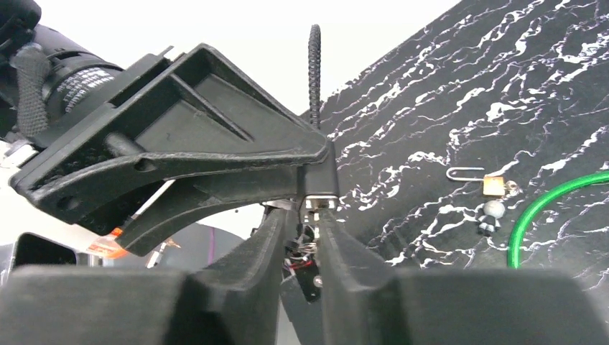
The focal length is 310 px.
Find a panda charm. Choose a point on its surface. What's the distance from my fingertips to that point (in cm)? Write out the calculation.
Where the fingertips would meet: at (301, 215), depth ≈ 14.9 cm
Panda charm: at (493, 208), depth ≈ 44.3 cm
Ahead = object depth − fingertip depth = 44.3 − 14.9 = 29.4 cm
Right of the fingertips ≈ 27.3 cm
Down from the fingertips ≈ 2.8 cm
Total distance = √(ahead² + right² + down²) = √(29.4² + 27.3² + 2.8²) = 40.2 cm
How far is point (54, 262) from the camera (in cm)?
16.0
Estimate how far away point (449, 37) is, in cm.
62.3
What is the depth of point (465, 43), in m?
0.601
